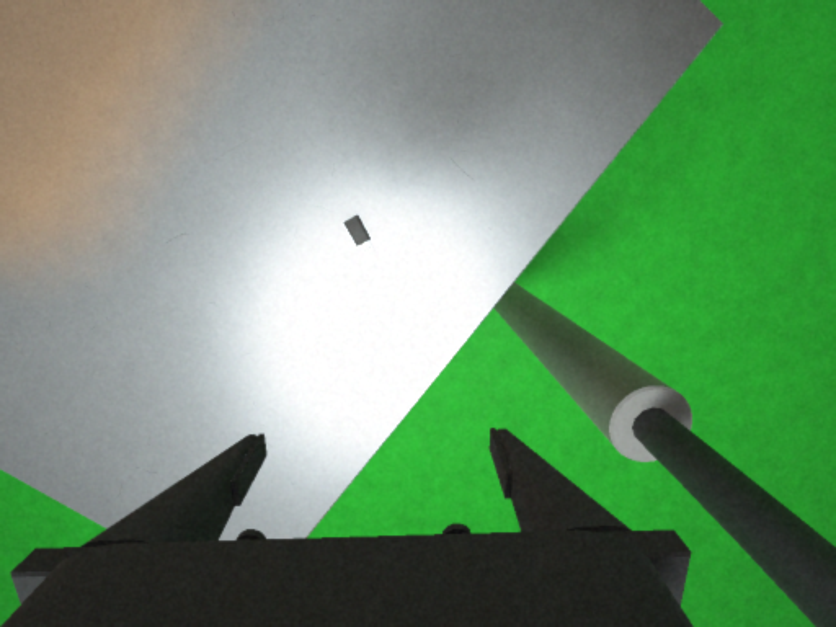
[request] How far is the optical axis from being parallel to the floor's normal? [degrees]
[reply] 13 deg
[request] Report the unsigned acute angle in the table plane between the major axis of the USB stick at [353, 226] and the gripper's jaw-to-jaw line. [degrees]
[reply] 63 deg
